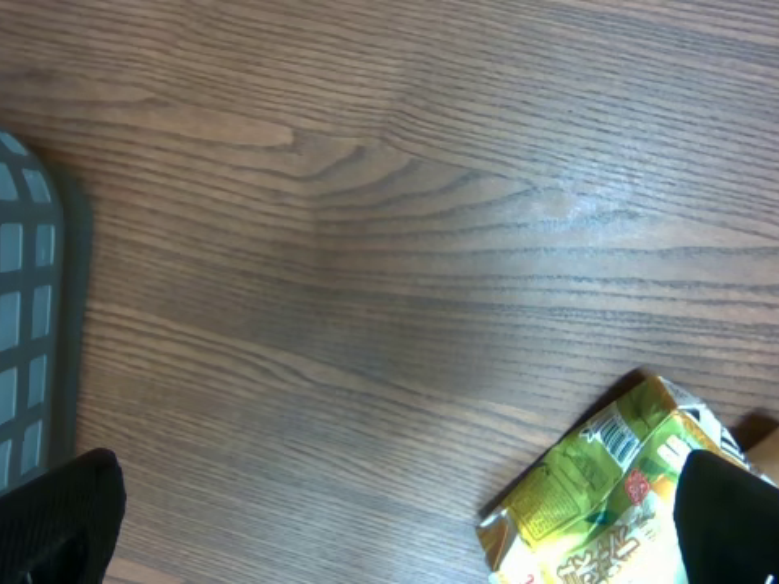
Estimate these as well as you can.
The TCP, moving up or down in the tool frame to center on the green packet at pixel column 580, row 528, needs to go 6 inches down.
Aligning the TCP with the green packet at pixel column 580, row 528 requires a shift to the right.
